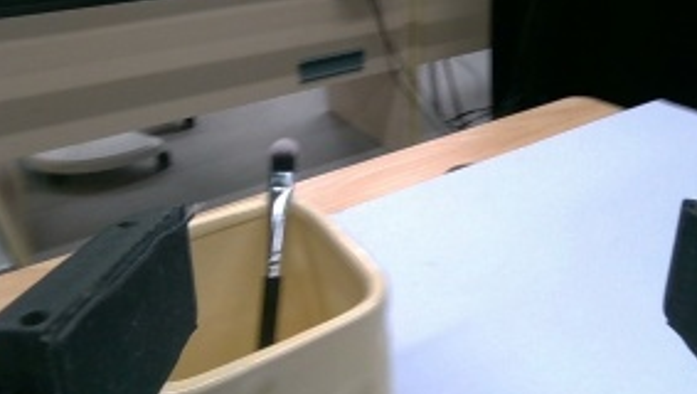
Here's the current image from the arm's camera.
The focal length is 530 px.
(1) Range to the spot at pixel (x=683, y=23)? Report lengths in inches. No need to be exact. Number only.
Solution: 46
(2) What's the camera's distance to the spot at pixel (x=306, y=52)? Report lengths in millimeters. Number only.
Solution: 1487
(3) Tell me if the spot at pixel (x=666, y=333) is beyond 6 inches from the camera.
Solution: yes
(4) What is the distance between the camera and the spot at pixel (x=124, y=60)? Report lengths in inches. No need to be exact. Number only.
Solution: 50
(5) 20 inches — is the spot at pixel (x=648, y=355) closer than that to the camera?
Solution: yes
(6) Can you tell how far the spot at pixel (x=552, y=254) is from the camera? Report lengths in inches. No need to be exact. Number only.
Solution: 14
